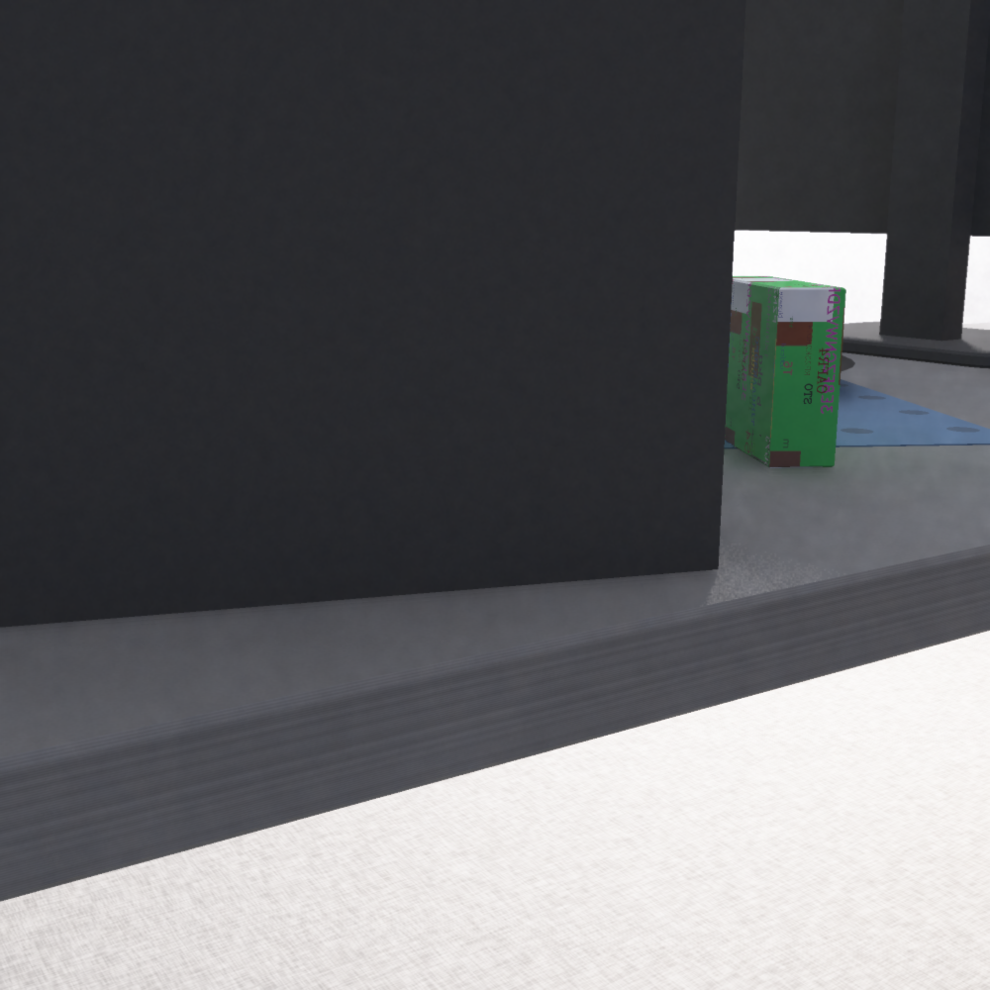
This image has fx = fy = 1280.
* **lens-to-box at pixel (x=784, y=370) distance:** 504 millimeters.
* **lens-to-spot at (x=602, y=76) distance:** 327 millimeters.
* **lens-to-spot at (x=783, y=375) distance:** 505 millimeters.
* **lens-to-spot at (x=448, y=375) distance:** 332 millimeters.
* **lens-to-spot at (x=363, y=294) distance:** 321 millimeters.
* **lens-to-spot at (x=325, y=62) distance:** 306 millimeters.
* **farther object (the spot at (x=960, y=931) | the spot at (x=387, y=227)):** The spot at (x=960, y=931).
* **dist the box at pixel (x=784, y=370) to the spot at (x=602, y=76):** 206 millimeters.
